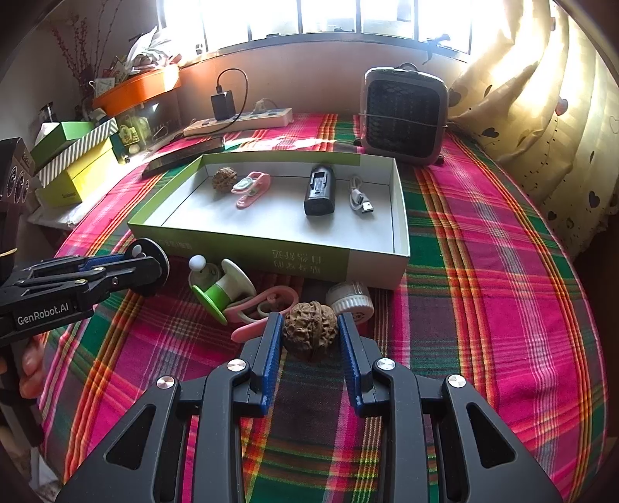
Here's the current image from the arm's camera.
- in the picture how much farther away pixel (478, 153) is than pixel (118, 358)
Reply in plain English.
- The distance from the camera to pixel (478, 153) minus the distance to pixel (118, 358) comes out to 23 centimetres.
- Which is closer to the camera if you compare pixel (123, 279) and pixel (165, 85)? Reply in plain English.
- In this photo, of pixel (123, 279) and pixel (165, 85), the one closer to the camera is pixel (123, 279).
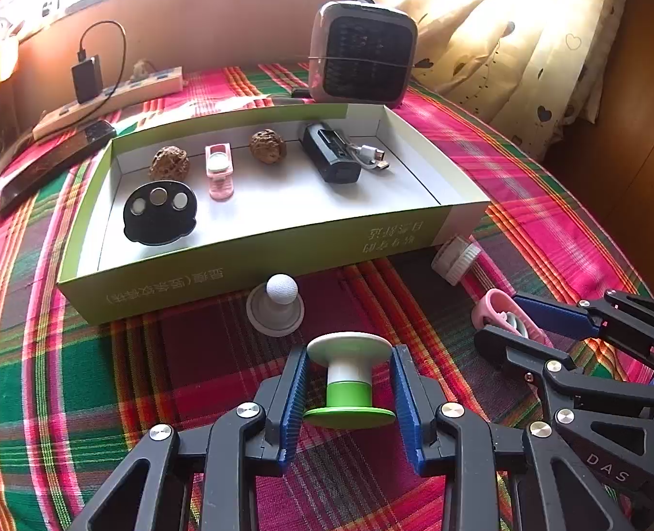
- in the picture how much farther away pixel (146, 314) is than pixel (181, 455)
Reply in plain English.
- The distance from the camera to pixel (146, 314) minus the distance to pixel (181, 455) comes out to 7 centimetres.
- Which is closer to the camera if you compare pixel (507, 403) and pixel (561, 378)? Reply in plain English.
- In this photo, of pixel (507, 403) and pixel (561, 378), the one closer to the camera is pixel (561, 378).
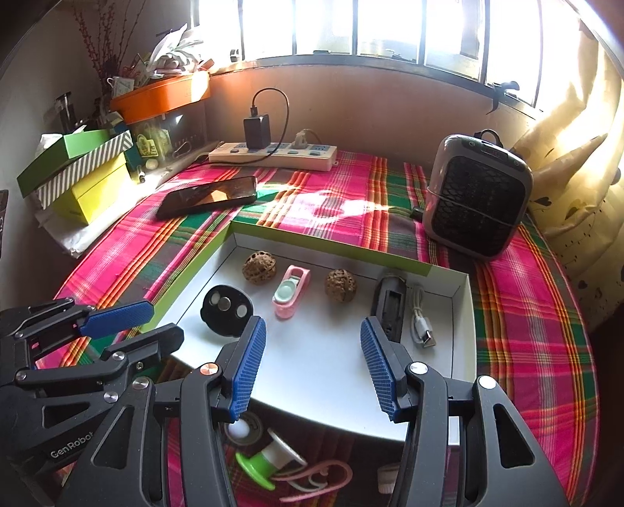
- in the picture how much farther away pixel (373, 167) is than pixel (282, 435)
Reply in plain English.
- The distance from the camera to pixel (373, 167) minus the distance to pixel (282, 435) comes out to 30 centimetres.
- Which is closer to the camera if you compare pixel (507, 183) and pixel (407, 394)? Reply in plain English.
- In this photo, of pixel (507, 183) and pixel (407, 394), the one closer to the camera is pixel (407, 394).
